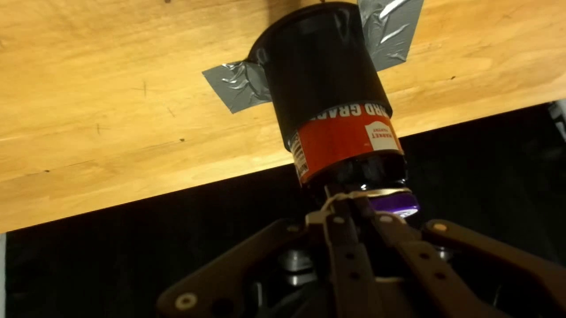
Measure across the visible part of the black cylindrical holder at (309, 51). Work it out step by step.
True size ≈ 7.3 cm
Edge pixels: (269, 87), (368, 55)
Apparent size = sqrt((368 - 269)^2 + (87 - 55)^2) = 104 px
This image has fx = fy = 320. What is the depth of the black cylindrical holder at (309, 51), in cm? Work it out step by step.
Depth = focal length * true size / apparent size = 320 * 7.3 / 104 = 22.5 cm
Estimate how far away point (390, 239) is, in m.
0.114
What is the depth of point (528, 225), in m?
0.755
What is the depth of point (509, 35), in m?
0.300
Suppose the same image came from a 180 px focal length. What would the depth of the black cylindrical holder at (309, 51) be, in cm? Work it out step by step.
Depth = focal length * true size / apparent size = 180 * 7.3 / 104 = 12.6 cm
